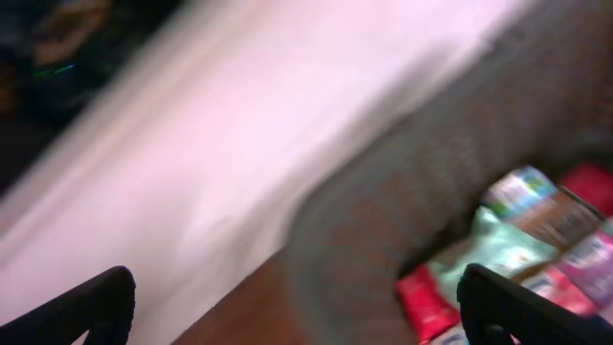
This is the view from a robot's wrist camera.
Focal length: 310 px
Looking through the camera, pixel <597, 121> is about 38.7 centimetres away.
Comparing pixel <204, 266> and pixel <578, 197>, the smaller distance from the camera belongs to pixel <578, 197>.
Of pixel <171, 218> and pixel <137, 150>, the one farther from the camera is pixel <171, 218>.
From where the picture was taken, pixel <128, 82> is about 31.2 centimetres away.
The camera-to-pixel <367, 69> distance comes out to 41.1 centimetres.
